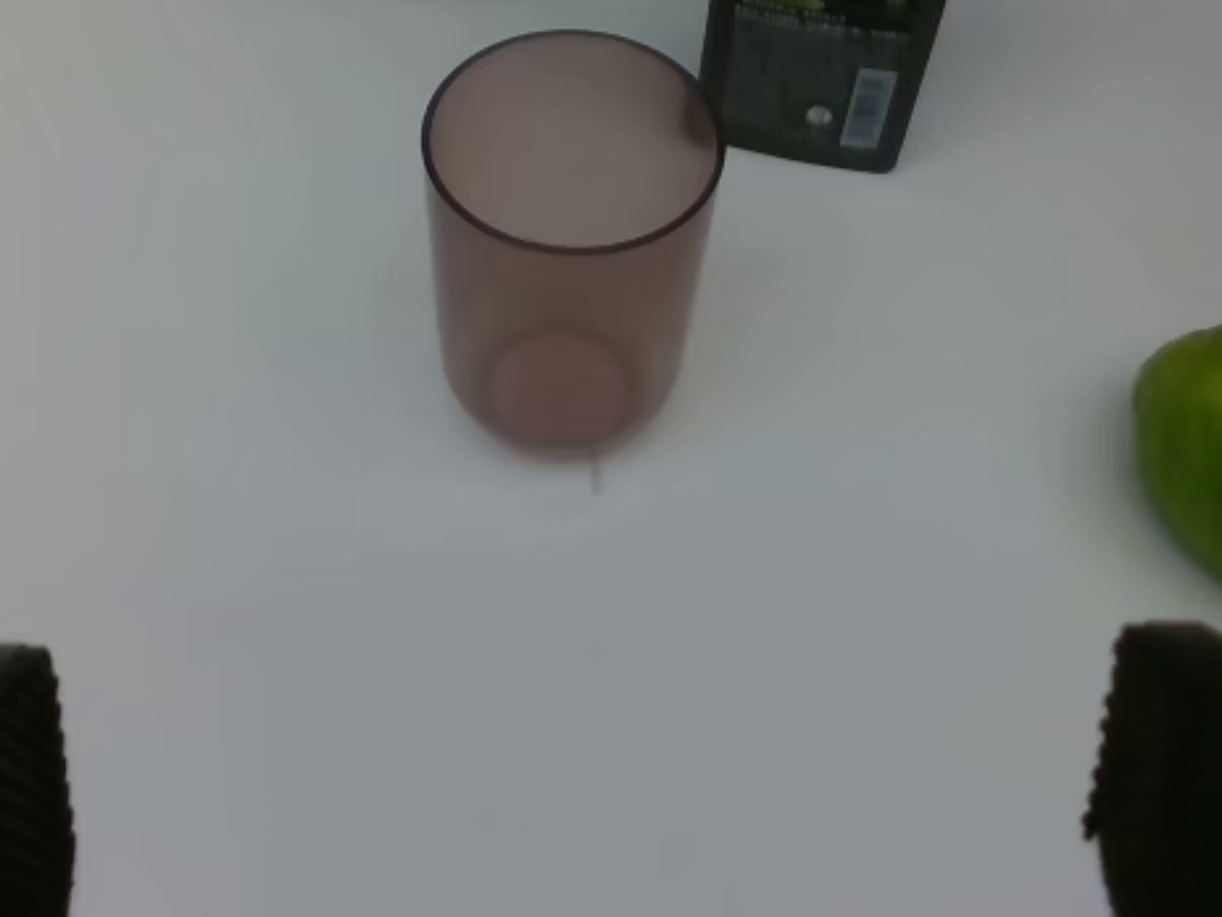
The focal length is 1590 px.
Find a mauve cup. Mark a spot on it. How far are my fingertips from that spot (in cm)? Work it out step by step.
Where the fingertips would meet: pixel (581, 684), depth ≈ 12.4 cm
Mauve cup: pixel (572, 146), depth ≈ 38.9 cm
Forward = object depth - fingertip depth = 38.9 - 12.4 = 26.5 cm
Right of the fingertips ≈ 0.5 cm
Down from the fingertips ≈ -6.7 cm
Total distance = √(forward² + right² + down²) = √(26.5² + 0.5² + (-6.7)²) = 27.3 cm
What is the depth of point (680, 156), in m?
0.369
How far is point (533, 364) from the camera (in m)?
0.380
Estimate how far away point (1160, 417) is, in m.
0.392
